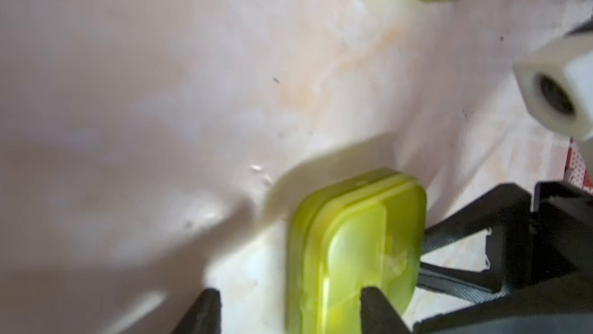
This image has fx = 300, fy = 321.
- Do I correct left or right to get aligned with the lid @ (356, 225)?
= right
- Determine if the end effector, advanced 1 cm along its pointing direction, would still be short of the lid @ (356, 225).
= yes
